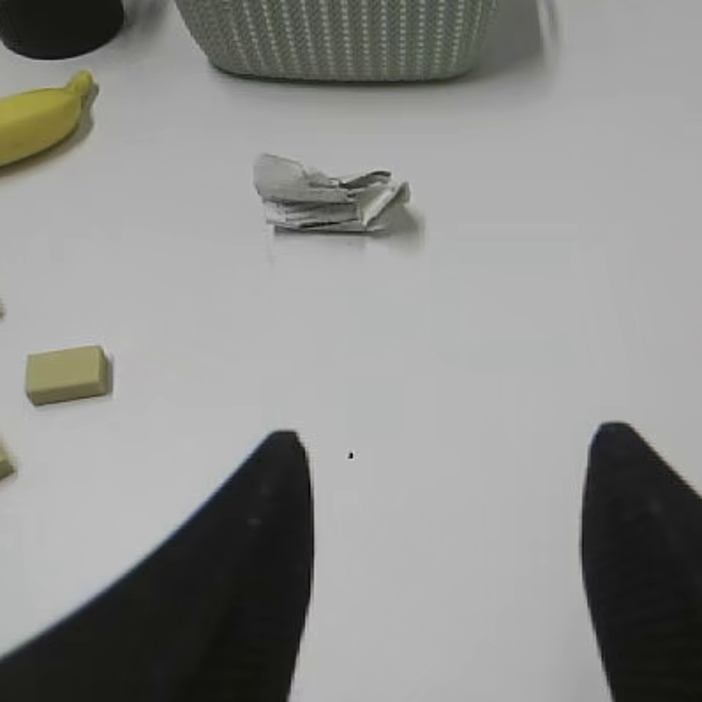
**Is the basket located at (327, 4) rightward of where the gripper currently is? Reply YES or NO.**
NO

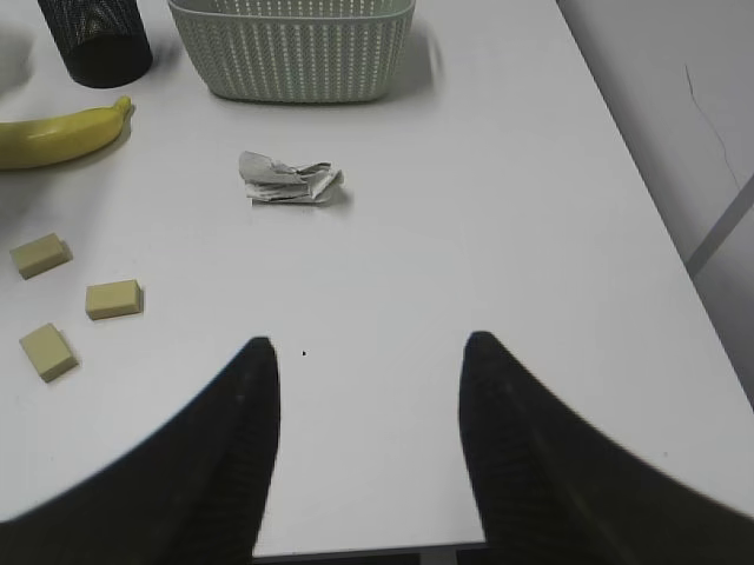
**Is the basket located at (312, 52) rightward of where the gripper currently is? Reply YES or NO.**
NO

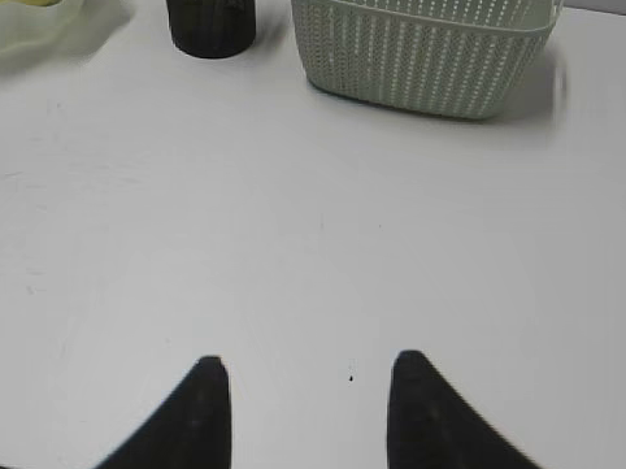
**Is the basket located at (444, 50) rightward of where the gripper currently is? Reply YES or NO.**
YES

